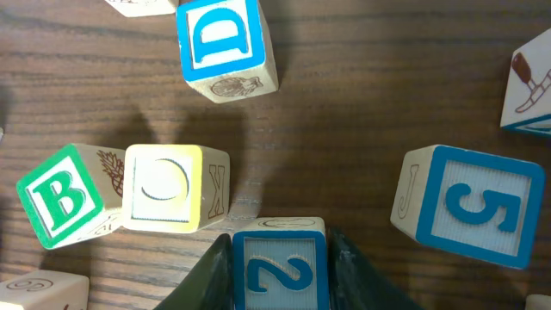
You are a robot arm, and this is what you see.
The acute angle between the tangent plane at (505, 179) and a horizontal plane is 1 degree.
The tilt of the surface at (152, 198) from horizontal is 6 degrees.
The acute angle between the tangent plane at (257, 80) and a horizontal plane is 90 degrees.
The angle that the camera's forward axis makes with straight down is 10 degrees.
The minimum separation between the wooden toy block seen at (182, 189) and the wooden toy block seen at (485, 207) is 6.3cm.
